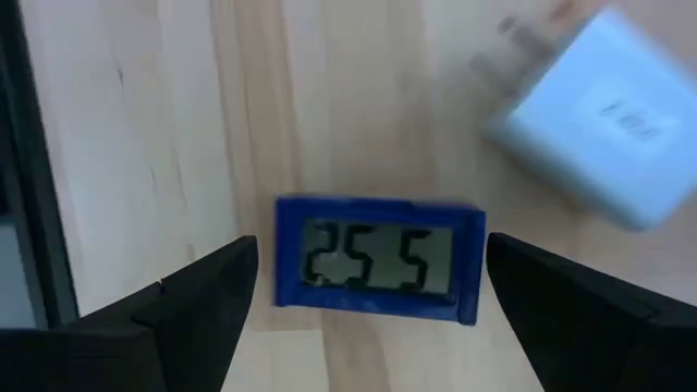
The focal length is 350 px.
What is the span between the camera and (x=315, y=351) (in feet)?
0.425

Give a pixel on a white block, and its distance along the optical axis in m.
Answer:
[594, 120], 0.087 m

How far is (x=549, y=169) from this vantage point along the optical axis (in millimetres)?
98

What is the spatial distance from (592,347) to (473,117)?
70 millimetres

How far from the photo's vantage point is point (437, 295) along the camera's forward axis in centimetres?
10.9

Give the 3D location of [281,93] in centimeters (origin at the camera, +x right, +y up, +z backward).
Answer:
(-2.2, 3.3, -11.9)

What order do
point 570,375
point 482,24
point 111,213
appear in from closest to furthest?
1. point 570,375
2. point 482,24
3. point 111,213

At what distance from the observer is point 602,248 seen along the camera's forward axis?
0.112 m

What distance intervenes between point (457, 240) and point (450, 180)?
2.1 centimetres

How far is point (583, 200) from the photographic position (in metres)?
0.105

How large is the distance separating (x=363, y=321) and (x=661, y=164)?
98 millimetres

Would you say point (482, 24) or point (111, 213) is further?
point (111, 213)

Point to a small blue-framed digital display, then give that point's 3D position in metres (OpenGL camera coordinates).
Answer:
(377, 259), at (0.010, -0.021, -0.109)

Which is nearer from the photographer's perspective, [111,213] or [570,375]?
[570,375]

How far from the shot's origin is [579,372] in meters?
0.072

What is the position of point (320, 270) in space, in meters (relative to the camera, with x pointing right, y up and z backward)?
(-0.008, -0.025, -0.113)

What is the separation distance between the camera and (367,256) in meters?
0.110

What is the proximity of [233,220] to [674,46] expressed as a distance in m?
0.148

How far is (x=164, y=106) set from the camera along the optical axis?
0.125 meters
